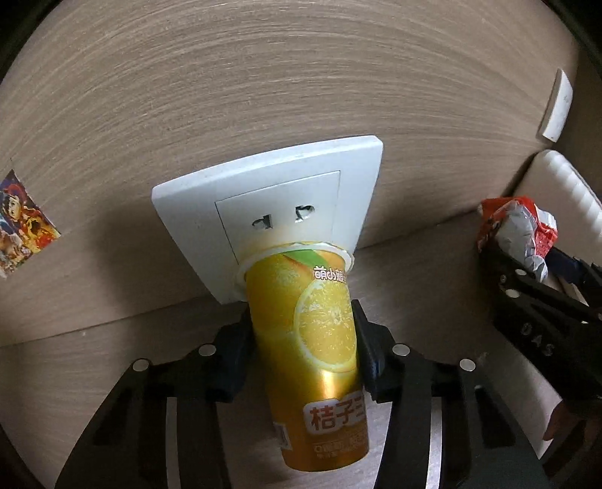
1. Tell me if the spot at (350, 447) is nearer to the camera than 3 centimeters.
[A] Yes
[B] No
B
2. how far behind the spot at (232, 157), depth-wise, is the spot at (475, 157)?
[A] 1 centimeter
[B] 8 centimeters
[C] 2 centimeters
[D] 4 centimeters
D
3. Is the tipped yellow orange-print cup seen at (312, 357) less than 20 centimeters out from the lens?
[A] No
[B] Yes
B
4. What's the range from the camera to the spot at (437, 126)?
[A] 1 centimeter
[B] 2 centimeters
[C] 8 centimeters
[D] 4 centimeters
C
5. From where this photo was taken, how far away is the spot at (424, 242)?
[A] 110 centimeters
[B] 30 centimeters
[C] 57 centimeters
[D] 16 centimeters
D
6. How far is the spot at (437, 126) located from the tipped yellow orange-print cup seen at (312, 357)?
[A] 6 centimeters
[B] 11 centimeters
B
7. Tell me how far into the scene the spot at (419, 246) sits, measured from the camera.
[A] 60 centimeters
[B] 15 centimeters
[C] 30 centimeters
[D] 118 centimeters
B
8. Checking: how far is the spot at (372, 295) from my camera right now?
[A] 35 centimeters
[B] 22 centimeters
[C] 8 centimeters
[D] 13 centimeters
D
